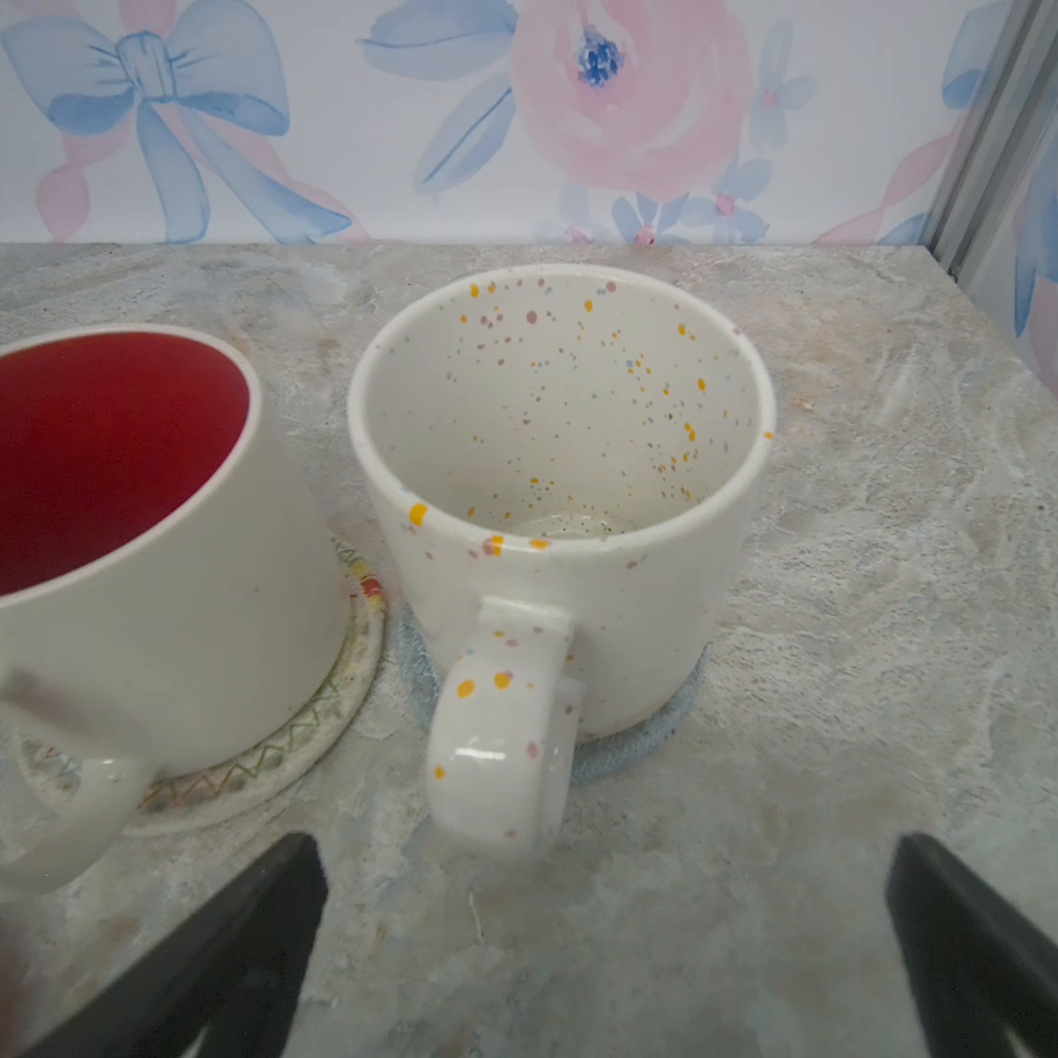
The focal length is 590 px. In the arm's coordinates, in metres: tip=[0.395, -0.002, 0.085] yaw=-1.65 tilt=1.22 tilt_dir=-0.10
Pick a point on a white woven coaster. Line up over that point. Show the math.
White woven coaster: at (354, 697)
Spot straight below the gripper: (587, 958)
Gap right in the image ~ -0.071 m
Gap up in the image ~ 0.062 m
Image right, in the arm's axes = (cos(yaw), sin(yaw)) = (cos(-1.65), sin(-1.65)) = (-0.079, -0.997)
Image up, in the arm's axes = (-sin(yaw), cos(yaw)) = (0.997, -0.079)
Move = gap right * image right + gap up * image up = -0.071 * (-0.079, -0.997) + 0.062 * (0.997, -0.079) = (0.067, 0.066) m
New position = tip + move = (0.395, -0.002) + (0.067, 0.066) = (0.462, 0.064) m
Distance to move = sqrt(0.067**2 + 0.066**2) = 0.094 m
Lined up before the move (within 0.02 m)? 0.094 >= 0.02, so no
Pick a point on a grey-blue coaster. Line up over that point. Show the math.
Grey-blue coaster: at (630, 746)
Spot straight below the gripper: (587, 958)
Gap right in the image ~ 0.011 m
Gap up in the image ~ 0.048 m
Image right, in the arm's axes = (cos(yaw), sin(yaw)) = (cos(-1.65), sin(-1.65)) = (-0.079, -0.997)
Image up, in the arm's axes = (-sin(yaw), cos(yaw)) = (0.997, -0.079)
Move = gap right * image right + gap up * image up = 0.011 * (-0.079, -0.997) + 0.048 * (0.997, -0.079) = (0.047, -0.015) m
New position = tip + move = (0.395, -0.002) + (0.047, -0.015) = (0.442, -0.017) m
Distance to move = sqrt(0.047**2 + (-0.015)**2) = 0.049 m
Lined up before the move (within 0.02 m)? 0.049 >= 0.02, so no
